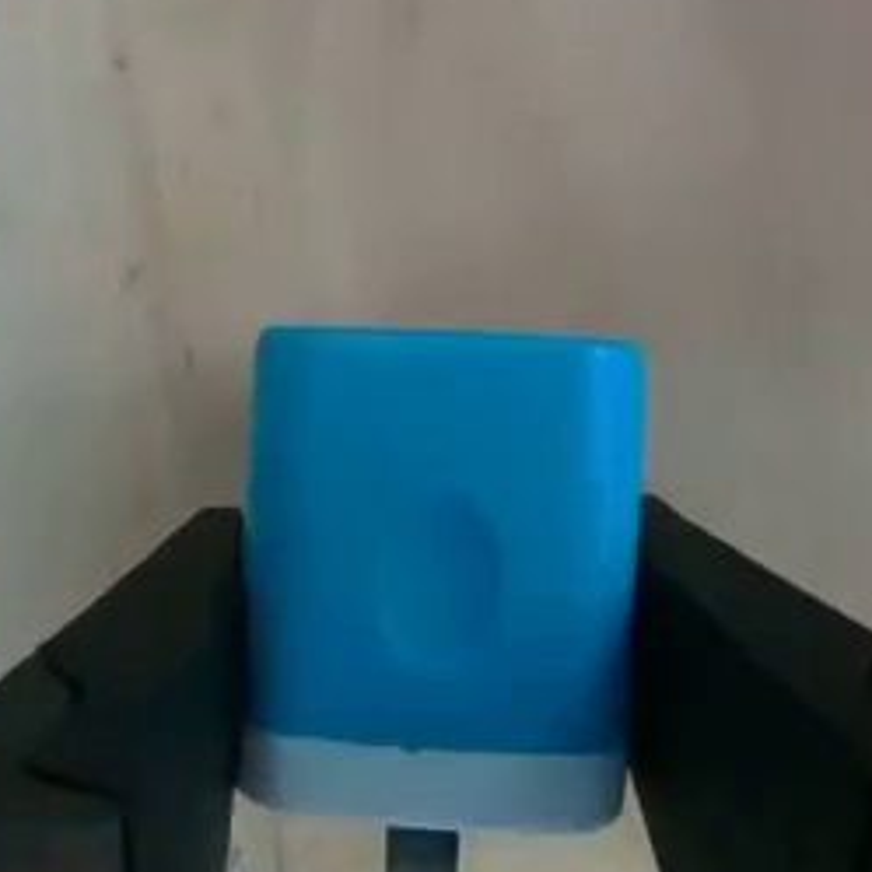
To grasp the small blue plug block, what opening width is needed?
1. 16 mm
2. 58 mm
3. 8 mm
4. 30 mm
4

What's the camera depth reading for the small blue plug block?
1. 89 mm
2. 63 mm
1

